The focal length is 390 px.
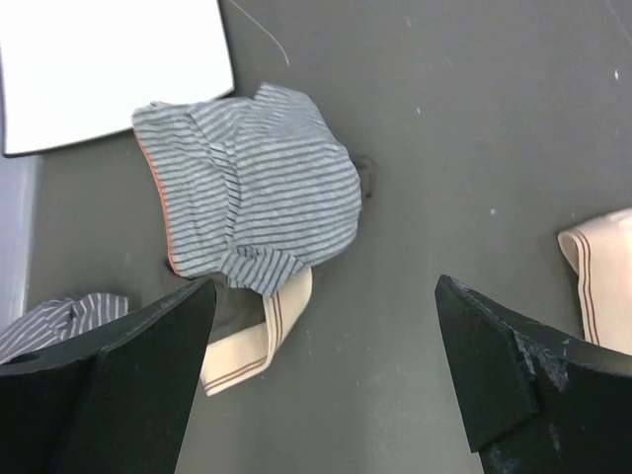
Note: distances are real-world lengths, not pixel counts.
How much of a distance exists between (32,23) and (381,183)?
0.366 m

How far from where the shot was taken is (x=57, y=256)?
34.2cm

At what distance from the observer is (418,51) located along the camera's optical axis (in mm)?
342

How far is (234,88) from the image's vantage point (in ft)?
1.087

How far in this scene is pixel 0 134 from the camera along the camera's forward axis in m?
0.352

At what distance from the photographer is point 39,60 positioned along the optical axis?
0.360m

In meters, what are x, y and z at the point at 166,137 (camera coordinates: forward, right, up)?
(0.311, -0.125, 0.081)

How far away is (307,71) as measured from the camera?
0.348 m

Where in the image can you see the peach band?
(259,337)

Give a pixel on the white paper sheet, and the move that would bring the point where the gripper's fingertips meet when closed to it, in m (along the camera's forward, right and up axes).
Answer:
(110,69), offset (0.202, -0.195, 0.174)

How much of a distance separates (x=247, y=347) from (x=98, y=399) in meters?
0.233

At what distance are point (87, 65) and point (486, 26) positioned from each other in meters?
0.366

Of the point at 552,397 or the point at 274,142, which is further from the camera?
the point at 274,142

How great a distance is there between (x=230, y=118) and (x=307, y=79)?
95mm

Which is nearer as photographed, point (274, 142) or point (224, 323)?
point (274, 142)

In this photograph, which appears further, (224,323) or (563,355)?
(224,323)

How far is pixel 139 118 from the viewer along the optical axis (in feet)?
1.009

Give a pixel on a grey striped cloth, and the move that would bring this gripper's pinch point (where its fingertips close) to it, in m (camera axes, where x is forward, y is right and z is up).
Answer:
(252, 189), offset (0.140, -0.052, 0.056)

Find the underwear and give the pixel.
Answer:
[597,286]

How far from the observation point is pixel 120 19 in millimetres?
359

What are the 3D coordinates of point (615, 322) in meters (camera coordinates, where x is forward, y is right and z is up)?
(0.293, 0.227, -0.065)
